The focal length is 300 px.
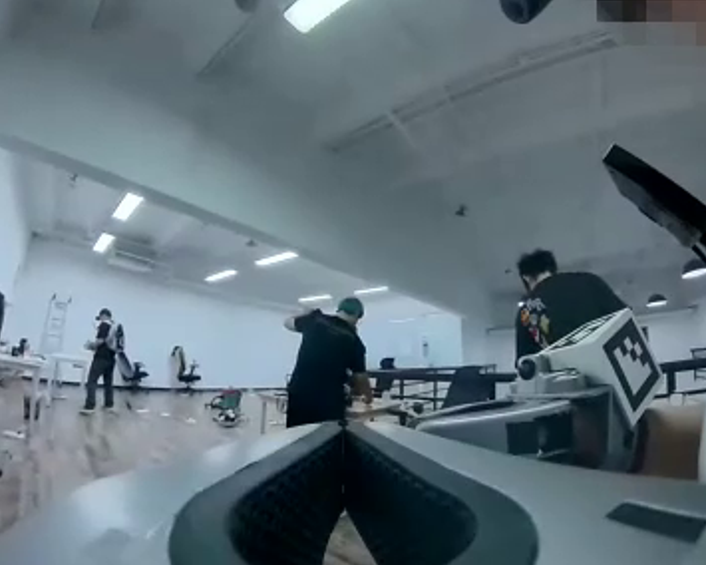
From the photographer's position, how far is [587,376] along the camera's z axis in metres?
0.19

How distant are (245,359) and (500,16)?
647.4 centimetres

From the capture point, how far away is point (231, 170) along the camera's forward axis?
7.367 ft

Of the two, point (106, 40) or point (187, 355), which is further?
point (187, 355)

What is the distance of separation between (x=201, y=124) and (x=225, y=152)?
29.3 centimetres

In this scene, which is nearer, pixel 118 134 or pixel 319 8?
pixel 319 8

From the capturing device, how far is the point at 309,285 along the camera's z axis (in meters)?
5.58

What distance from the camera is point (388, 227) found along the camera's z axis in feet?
13.77

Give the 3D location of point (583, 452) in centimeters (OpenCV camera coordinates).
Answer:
(15.1, 11.1, 15.5)

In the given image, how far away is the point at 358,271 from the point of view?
3596 millimetres

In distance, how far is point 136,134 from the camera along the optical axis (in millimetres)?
1615

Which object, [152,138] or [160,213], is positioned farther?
[160,213]

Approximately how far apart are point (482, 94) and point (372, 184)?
178.2cm

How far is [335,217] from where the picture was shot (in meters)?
3.25

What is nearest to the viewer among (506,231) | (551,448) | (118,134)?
(551,448)

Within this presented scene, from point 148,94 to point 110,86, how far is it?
278 millimetres

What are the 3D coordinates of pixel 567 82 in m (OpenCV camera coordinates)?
(2.095, -1.910, 2.239)

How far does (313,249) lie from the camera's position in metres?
2.93

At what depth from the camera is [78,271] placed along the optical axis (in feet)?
15.35

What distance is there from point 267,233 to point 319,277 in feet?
9.73

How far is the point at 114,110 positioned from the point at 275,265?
13.194 feet

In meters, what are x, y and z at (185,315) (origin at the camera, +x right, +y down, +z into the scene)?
(-3.560, 0.716, 5.865)

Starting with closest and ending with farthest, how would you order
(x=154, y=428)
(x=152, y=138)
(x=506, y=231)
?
(x=152, y=138) → (x=154, y=428) → (x=506, y=231)
